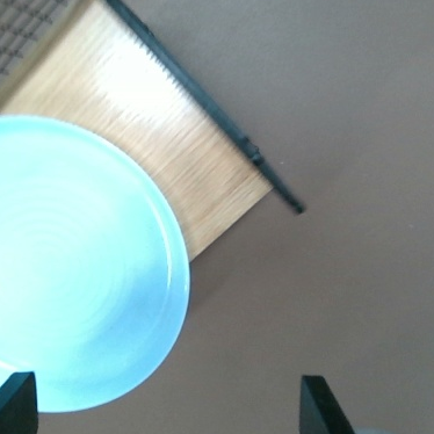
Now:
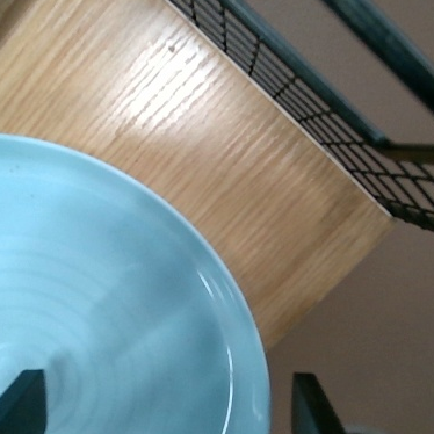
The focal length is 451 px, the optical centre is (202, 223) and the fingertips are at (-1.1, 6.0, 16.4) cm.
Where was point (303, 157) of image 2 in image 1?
[219, 143]
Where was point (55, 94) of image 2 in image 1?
[75, 93]
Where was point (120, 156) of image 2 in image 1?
[112, 133]
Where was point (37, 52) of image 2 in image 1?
[66, 67]
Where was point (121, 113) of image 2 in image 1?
[114, 107]
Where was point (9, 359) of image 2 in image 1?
[39, 251]
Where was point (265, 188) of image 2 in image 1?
[196, 159]
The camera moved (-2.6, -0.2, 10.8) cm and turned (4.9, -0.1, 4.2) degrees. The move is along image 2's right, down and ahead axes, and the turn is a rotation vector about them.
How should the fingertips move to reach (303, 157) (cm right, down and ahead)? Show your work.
In image 1: (219, 143)
Lens distortion: small
With the camera's turn undone = (219, 143) rotated by (-4.9, 0.1, -4.2) degrees = (215, 181)
Parallax in x = 215 - 303 = -88 px
Pixels from centre = 215 - 202 = 13 px
Depth = (focal length × move right - pixels from centre × move ahead) / parallax = (451 × (-2.6) - 13 × 10.8) / (-88) = (-1172.6 - 140.4) / (-88) = -1313 / (-88) = 14.9 cm
Right of the camera = (x - centre x) × depth / focal length = (303 - 202) × 14.9 / 451 = 3.3 cm
Down from the camera = (y - centre y) × depth / focal length = (157 - 223) × 14.9 / 451 = -2.2 cm
Offset = (right, down, depth) - fingertips = (3.3, -2.2, 14.9) - (-1.1, 6.0, 16.4) = (4.4, -8.2, -1.5) cm
Is that point where the fingertips would close? no
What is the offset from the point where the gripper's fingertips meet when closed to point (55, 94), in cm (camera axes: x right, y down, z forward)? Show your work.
In image 1: (75, 93)
Lens distortion: small
With the camera's turn undone = (75, 93) rotated by (-4.9, 0.1, -4.2) degrees = (71, 143)
Parallax in y = 143 - 94 = 49 px
Pixels from centre = 143 - 223 = -80 px
Depth = (focal length × move down - pixels from centre × move ahead) / parallax = (451 × (-0.2) - (-80) × 10.8) / 49 = (-90.2 - (-864)) / 49 = 773.8 / 49 = 15.8 cm
Right of the camera = (x - centre x) × depth / focal length = (55 - 202) × 15.8 / 451 = -5.1 cm
Down from the camera = (y - centre y) × depth / focal length = (94 - 223) × 15.8 / 451 = -4.5 cm
Offset = (right, down, depth) - fingertips = (-5.1, -4.5, 15.8) - (-1.1, 6.0, 16.4) = (-4.0, -10.5, -0.6) cm
Is that point where the fingertips would close? no
